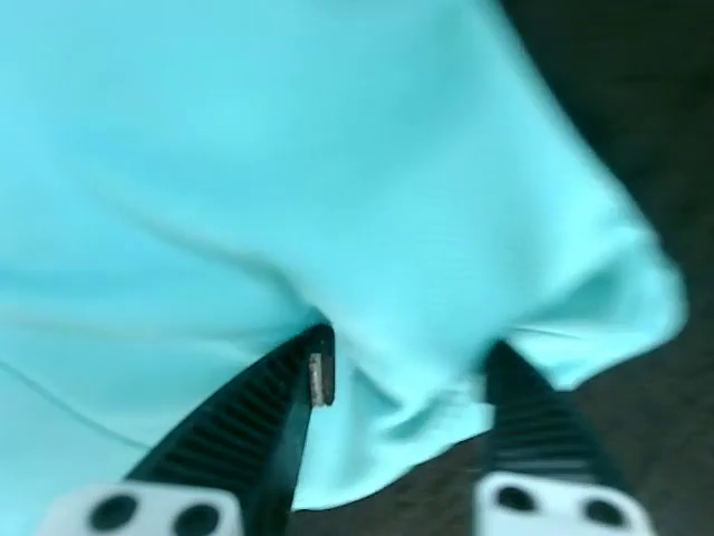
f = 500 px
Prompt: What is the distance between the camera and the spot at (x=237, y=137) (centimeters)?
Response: 11 cm

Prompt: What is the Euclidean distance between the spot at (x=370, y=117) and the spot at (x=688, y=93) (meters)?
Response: 0.06 m

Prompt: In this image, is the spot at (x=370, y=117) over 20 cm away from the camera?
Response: no

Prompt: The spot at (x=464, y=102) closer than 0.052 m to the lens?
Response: no

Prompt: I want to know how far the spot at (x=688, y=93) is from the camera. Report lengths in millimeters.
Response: 102 mm

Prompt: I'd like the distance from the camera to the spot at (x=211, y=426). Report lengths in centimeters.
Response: 9 cm

